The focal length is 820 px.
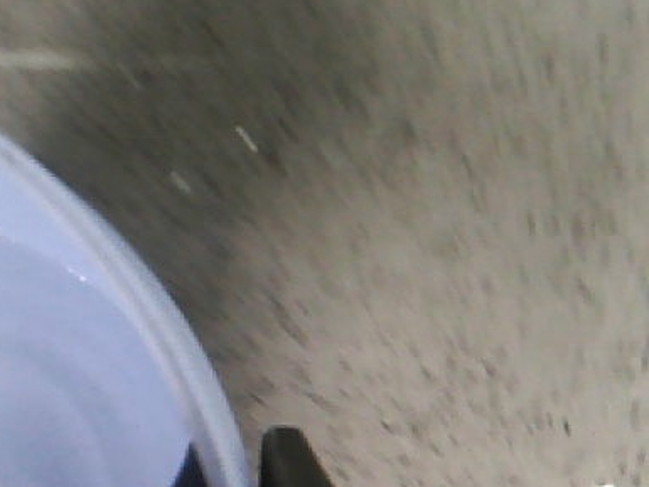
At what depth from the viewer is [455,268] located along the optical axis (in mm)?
191

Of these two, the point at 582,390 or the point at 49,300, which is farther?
the point at 582,390

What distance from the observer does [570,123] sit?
0.627 ft

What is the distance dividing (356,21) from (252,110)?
0.03 m

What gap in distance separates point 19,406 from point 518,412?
0.353 ft

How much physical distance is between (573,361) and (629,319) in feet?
0.05

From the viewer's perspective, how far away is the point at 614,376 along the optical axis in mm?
187

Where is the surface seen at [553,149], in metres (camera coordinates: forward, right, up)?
(0.191, 0.051, 0.021)

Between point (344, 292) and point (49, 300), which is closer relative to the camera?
point (49, 300)

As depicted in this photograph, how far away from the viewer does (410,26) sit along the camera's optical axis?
19.6 centimetres

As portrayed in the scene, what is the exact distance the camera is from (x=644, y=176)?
7.44 inches

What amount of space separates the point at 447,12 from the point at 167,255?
0.09 m

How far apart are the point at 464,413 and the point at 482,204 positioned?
0.05m

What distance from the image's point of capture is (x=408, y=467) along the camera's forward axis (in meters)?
0.19

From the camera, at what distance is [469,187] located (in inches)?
7.57

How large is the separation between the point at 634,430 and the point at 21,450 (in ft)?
0.42

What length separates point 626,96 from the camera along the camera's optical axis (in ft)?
0.62

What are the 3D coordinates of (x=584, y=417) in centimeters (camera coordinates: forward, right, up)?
(18.7, 5.7, -3.8)

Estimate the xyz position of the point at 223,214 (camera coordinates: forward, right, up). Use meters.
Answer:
(0.195, -0.024, 0.007)

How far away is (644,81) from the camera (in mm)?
190
